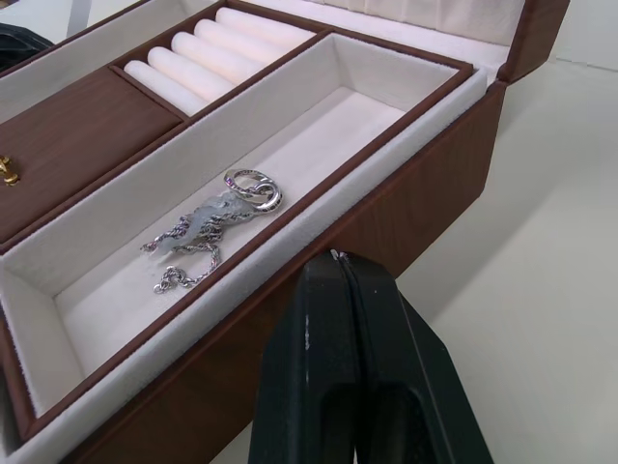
Question: Does the gap between the lens and point [210, 23] exceed 0.4 m? Write 1 for yes and 0 for no.
Answer: 0

Question: Does the gap between the lens and point [98, 442] exceed 0.2 m? Write 1 for yes and 0 for no.
Answer: 0

Question: Does the gap between the lens and point [89, 94] exceed 0.1 m? Write 1 for yes and 0 for no.
Answer: 1

Question: Does the gap between the lens and point [408, 121] exceed 0.047 m? Write 1 for yes and 0 for no.
Answer: 1

Question: Does the gap between the lens and point [113, 226] exceed 0.3 m? Write 1 for yes and 0 for no.
Answer: 0

Question: Does the gap between the lens and point [276, 255] exceed 0.04 m? Write 1 for yes and 0 for no.
Answer: 1

Question: How far is point [490, 282] from me, looking through this camera in metres?
Answer: Approx. 0.134 m

Question: If you measured straight from point [408, 121] to point [490, 282] with a ruler, what would you get in metres?
Answer: Approx. 0.068 m

